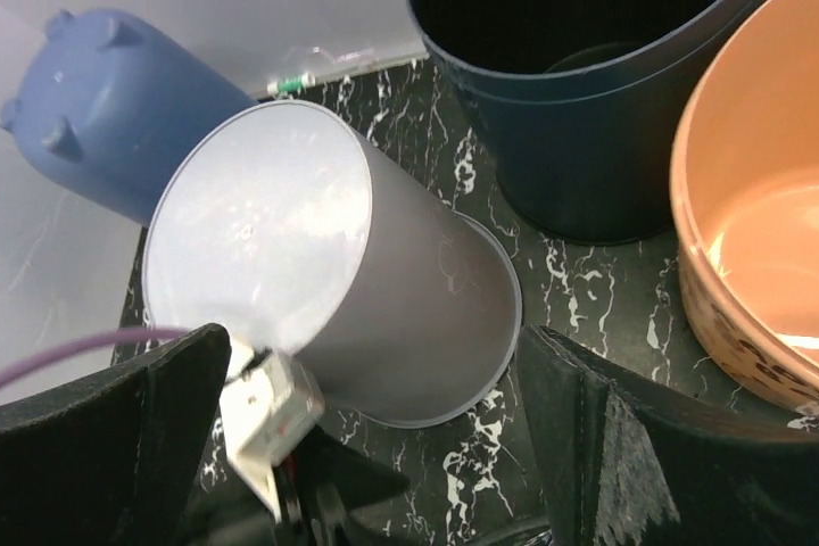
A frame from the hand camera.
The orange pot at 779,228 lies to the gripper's right.
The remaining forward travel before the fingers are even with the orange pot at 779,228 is 21.6 cm.
